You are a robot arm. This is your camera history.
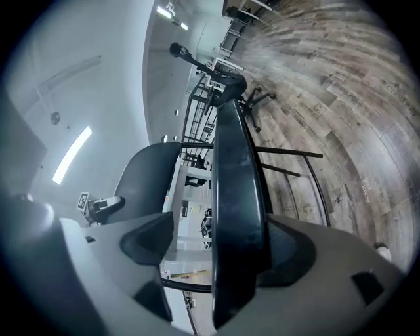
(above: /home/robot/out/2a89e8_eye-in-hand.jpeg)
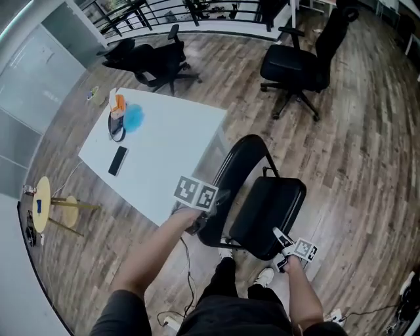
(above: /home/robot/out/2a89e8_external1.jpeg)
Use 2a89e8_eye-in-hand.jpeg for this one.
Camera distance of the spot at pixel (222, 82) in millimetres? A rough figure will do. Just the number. 799
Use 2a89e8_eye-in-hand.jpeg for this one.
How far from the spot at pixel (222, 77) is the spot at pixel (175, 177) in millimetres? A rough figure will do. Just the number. 1015
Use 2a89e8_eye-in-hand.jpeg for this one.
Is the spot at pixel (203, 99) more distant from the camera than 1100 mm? yes
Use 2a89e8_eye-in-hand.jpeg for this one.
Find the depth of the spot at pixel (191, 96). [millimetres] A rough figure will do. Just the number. 2069
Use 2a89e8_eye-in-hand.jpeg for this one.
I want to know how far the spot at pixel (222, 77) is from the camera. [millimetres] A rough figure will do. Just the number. 773
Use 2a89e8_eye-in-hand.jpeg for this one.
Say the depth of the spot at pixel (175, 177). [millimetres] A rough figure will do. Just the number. 513
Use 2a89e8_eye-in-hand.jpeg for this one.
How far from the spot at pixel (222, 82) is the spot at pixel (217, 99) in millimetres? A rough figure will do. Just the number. 194
